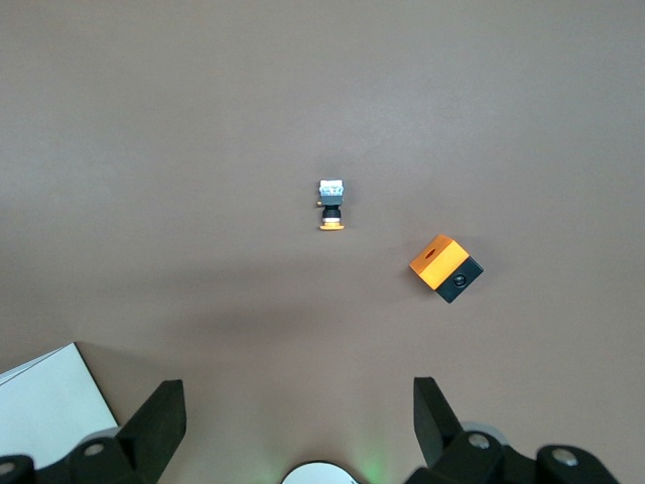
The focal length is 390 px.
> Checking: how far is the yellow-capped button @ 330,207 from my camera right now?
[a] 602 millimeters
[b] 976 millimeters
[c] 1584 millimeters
[a]
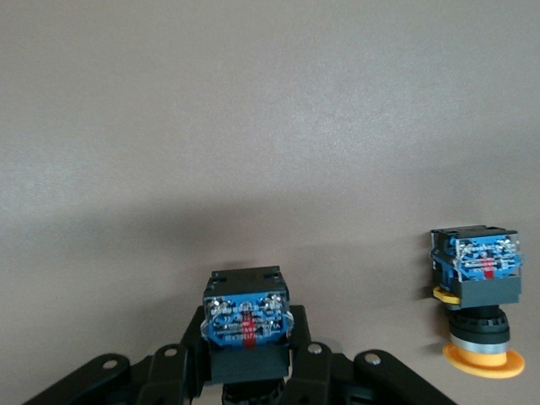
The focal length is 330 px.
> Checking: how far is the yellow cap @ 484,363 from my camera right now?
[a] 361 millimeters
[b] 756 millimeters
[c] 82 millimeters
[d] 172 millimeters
[d]
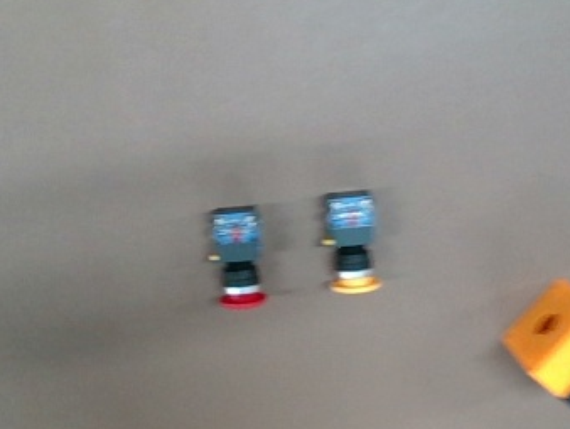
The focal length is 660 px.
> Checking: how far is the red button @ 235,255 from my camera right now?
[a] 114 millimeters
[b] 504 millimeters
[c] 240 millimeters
[b]
